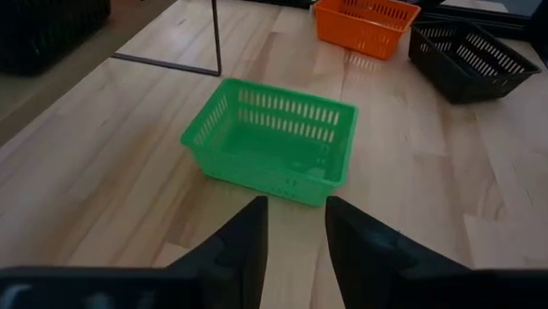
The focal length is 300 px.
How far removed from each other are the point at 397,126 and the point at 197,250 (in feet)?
1.257

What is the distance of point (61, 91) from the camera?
193 millimetres

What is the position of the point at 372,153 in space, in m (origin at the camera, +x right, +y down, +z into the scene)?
(0.119, -0.002, 0.364)

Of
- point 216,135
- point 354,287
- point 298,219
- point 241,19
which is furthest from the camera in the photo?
point 241,19

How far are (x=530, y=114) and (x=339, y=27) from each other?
1.024 feet

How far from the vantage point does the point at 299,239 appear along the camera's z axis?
283 mm

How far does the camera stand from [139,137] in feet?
1.193

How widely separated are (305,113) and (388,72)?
0.733ft

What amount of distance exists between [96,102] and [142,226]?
0.215 metres

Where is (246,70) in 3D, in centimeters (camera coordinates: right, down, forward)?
(-4.3, -13.1, 47.3)

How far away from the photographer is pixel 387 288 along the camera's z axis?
0.062 metres

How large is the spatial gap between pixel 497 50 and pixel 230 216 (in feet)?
1.547

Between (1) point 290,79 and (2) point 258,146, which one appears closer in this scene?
(2) point 258,146

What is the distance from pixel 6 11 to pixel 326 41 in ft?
1.536

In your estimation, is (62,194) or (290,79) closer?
(62,194)

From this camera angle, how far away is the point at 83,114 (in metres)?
0.385

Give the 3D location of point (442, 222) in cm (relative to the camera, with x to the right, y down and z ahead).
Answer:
(17.1, 6.9, 30.2)

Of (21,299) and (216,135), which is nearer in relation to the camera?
(21,299)

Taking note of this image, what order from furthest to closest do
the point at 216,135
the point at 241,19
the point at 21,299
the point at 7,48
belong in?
the point at 241,19 > the point at 216,135 > the point at 7,48 > the point at 21,299

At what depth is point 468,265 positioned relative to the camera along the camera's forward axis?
273 mm

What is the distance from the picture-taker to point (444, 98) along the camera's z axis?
0.446 meters

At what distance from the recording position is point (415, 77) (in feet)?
1.575

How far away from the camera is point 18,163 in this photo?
1.070 feet
